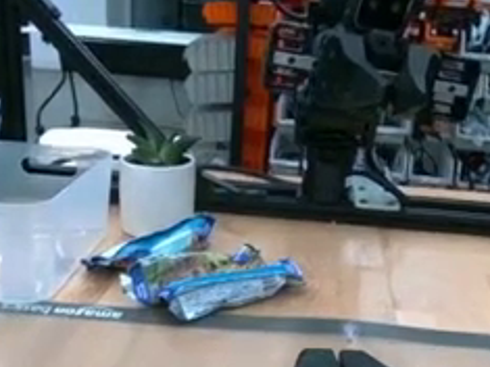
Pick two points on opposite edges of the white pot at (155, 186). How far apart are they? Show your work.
Physical span ~ 7.2 cm
Edges: (122, 198), (195, 196)
Apparent span = sqrt((195 - 122)**2 + (198 - 196)**2) = 73 px
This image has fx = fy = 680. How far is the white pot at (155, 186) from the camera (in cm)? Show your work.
Depth = focal length * physical span / apparent span = 680 * 7.2 / 73 = 67.1 cm
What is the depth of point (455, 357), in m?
0.504
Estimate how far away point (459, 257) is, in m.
0.696
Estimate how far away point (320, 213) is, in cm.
76.3
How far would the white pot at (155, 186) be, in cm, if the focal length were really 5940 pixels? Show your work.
Depth = focal length * physical span / apparent span = 5940 * 7.2 / 73 = 585.9 cm
